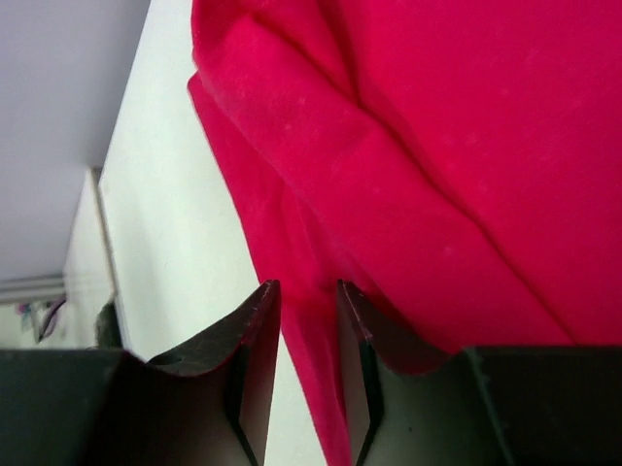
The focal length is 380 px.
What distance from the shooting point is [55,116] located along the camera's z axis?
0.422 m

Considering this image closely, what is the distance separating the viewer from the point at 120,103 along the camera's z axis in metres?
0.434

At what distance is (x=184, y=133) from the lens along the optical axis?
0.271 meters

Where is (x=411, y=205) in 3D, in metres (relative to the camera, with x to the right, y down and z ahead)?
(0.032, -0.008, 0.116)

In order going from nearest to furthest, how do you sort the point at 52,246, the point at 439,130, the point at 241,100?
the point at 439,130 → the point at 241,100 → the point at 52,246

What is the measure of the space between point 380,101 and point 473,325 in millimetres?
78

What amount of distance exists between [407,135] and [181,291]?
216 mm

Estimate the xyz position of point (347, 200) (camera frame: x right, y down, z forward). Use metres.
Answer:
(0.013, -0.010, 0.128)

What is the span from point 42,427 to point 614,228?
0.106 metres

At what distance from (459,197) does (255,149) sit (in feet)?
0.318

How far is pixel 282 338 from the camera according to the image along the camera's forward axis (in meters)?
0.186

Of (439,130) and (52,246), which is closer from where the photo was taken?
(439,130)

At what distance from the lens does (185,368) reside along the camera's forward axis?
4.0 cm

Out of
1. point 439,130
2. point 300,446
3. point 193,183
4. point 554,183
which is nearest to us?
point 554,183

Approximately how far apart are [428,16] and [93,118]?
0.439 m

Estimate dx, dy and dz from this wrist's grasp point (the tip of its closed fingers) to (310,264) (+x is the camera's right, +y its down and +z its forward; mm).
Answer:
(1, -7, 6)

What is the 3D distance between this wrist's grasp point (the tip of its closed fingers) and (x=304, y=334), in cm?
2.1

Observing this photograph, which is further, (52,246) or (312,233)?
(52,246)

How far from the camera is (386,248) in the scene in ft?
0.389

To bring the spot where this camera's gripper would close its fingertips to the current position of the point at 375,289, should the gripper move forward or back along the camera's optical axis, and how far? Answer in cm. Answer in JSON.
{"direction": "back", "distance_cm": 2.0}

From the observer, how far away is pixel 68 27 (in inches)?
13.87

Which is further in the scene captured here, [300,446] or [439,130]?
[300,446]

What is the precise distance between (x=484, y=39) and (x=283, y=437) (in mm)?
187

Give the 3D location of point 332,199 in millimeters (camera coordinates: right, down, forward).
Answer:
(9, -11, 132)

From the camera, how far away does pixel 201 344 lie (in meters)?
0.082

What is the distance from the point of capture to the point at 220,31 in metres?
0.145

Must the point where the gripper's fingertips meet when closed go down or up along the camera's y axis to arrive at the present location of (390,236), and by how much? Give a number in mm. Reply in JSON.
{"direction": "up", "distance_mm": 19}
